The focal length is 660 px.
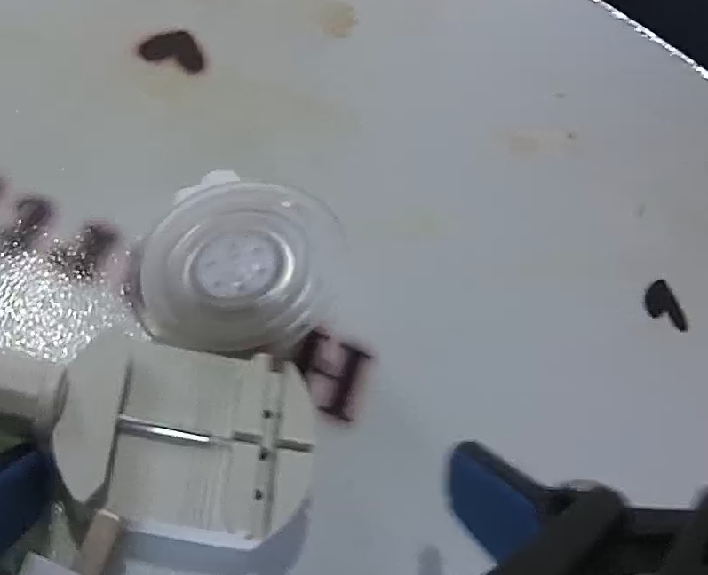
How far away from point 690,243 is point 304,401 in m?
0.239

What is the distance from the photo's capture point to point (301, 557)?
0.165 meters

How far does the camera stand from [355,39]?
0.954ft

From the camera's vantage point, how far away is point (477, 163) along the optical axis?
10.72 inches

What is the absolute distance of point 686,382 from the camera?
25.4cm

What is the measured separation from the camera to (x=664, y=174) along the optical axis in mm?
331

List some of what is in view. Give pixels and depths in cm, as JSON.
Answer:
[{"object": "suction cup", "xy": [241, 277], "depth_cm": 17.6}]

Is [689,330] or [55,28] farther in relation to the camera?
[689,330]

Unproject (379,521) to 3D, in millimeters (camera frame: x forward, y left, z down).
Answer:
(178, -9, 65)

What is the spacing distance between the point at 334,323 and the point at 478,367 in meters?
0.052

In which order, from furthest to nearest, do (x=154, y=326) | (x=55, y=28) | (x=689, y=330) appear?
(x=689, y=330) → (x=55, y=28) → (x=154, y=326)

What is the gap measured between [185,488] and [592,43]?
365 millimetres

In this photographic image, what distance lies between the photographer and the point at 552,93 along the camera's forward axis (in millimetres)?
328

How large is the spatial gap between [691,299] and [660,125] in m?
0.128

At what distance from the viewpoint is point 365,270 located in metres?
0.221

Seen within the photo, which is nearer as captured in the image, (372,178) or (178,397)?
(178,397)

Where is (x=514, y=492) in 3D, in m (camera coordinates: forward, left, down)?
(0.106, -0.028, 0.034)

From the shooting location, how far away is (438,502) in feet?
0.613
